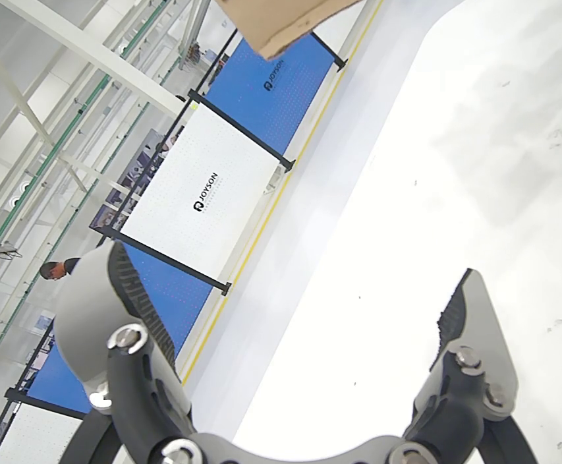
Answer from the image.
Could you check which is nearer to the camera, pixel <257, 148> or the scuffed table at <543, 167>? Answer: scuffed table at <543, 167>
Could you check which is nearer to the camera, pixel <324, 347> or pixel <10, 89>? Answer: pixel <324, 347>
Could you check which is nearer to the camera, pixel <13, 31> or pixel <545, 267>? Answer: pixel <545, 267>
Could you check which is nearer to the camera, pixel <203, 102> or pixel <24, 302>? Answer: pixel <203, 102>
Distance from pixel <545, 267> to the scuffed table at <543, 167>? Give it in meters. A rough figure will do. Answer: 0.1
